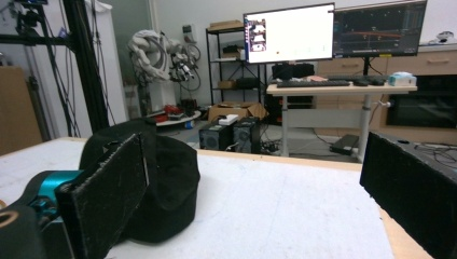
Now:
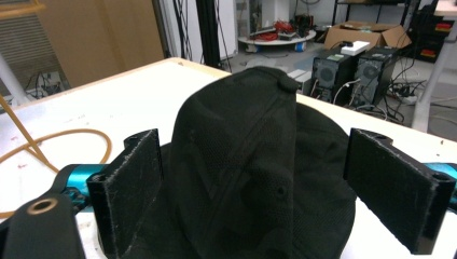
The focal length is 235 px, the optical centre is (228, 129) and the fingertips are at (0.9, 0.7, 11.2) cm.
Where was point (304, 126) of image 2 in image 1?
[167, 146]
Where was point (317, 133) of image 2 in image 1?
[173, 148]
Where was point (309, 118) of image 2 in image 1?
[169, 141]
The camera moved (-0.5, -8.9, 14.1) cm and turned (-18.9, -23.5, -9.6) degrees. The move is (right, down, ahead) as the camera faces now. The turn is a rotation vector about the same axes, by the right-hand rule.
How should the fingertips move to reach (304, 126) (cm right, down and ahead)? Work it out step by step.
Same point in image 1: (167, 146)
Lens distortion: small
Corrected for the turn = (167, 146) rotated by (18.9, 23.5, 9.6) degrees = (270, 64)
Parallax in y = 64 - 126 = -62 px
Pixels from centre = 64 - 129 = -65 px
Depth = (focal length * move down - pixels from centre * move ahead) / parallax = (235 * (-8.9) - (-65) * 14.1) / (-62) = (-2091.5 - (-916.5)) / (-62) = -1175 / (-62) = 19.0 cm
Right of the camera = (x - centre x) * depth / focal length = (304 - 228) * 19.0 / 235 = 6.1 cm
Down from the camera = (y - centre y) * depth / focal length = (126 - 129) * 19.0 / 235 = -0.2 cm
From the fingertips = (right, down, depth) - fingertips = (6.1, -0.2, 19.0) - (0.9, 0.7, 11.2) = (5.2, -0.9, 7.8) cm
Is that point where the fingertips would close? no
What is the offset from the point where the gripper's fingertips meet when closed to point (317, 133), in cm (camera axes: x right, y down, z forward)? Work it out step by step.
Same point in image 1: (173, 148)
Lens distortion: small
Corrected for the turn = (173, 148) rotated by (18.9, 23.5, 9.6) degrees = (275, 67)
Parallax in y = 67 - 133 = -66 px
Pixels from centre = 67 - 129 = -62 px
Depth = (focal length * move down - pixels from centre * move ahead) / parallax = (235 * (-8.9) - (-62) * 14.1) / (-66) = (-2091.5 - (-874.2)) / (-66) = -1217.3 / (-66) = 18.4 cm
Right of the camera = (x - centre x) * depth / focal length = (317 - 228) * 18.4 / 235 = 7.0 cm
Down from the camera = (y - centre y) * depth / focal length = (133 - 129) * 18.4 / 235 = 0.3 cm
From the fingertips = (right, down, depth) - fingertips = (7.0, 0.3, 18.4) - (0.9, 0.7, 11.2) = (6.1, -0.4, 7.2) cm
Is that point where the fingertips would close? no
